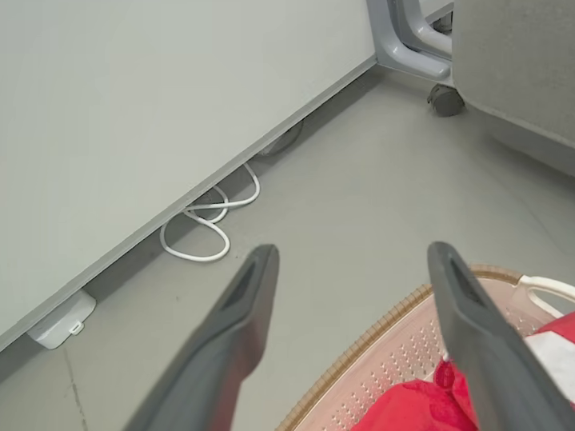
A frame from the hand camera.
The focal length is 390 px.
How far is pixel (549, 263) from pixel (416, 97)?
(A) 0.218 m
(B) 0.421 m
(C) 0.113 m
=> (B) 0.421 m
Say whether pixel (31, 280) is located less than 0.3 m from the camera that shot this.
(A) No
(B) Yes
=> (A) No
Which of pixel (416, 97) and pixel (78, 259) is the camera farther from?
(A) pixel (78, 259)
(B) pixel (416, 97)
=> (B) pixel (416, 97)
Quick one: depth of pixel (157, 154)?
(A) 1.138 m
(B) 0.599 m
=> (B) 0.599 m
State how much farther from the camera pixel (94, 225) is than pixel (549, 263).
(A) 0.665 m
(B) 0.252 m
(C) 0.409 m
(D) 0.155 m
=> (D) 0.155 m
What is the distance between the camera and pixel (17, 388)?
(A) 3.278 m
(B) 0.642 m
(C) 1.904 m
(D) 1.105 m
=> (B) 0.642 m
